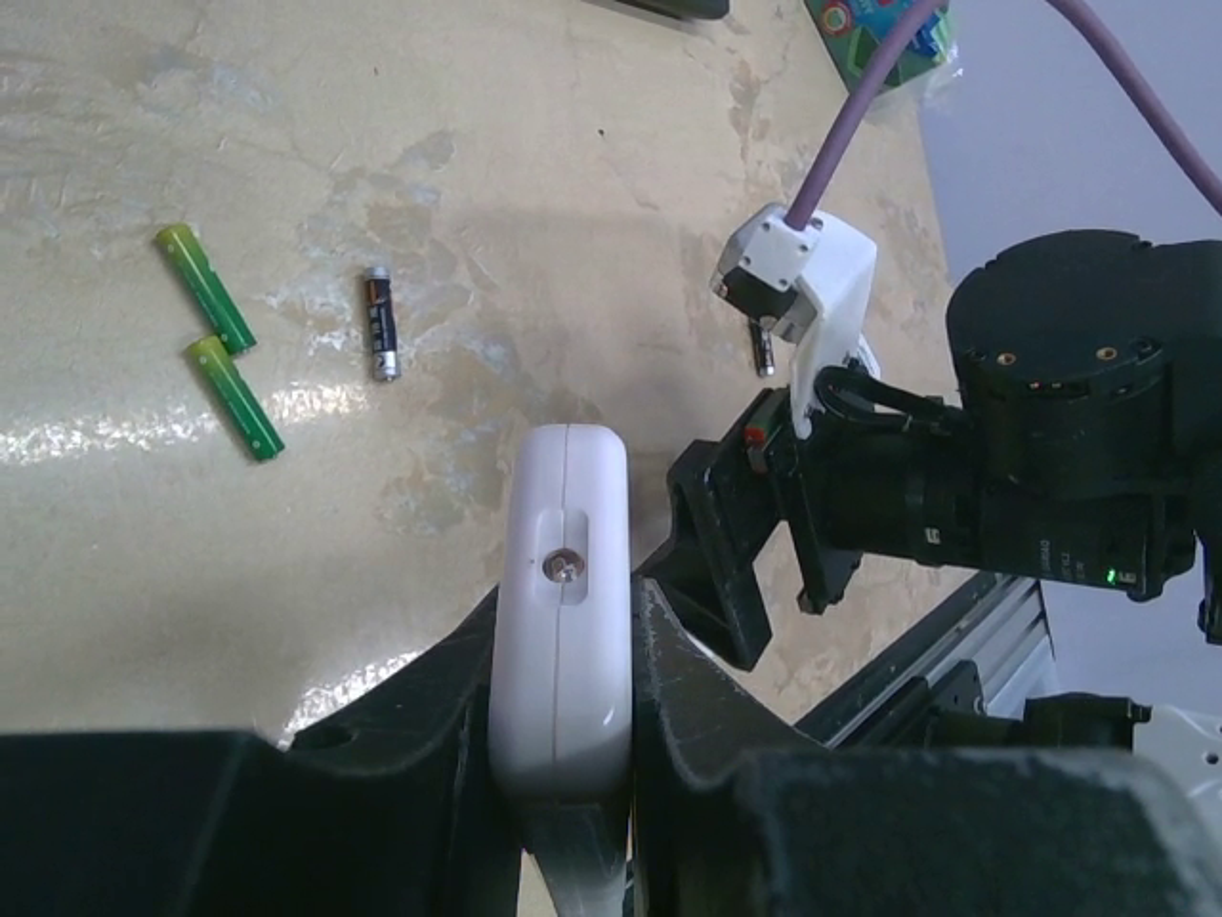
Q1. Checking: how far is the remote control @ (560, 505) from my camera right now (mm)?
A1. 98

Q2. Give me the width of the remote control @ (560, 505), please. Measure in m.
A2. 0.016

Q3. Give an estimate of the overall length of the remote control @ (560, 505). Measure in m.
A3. 0.049

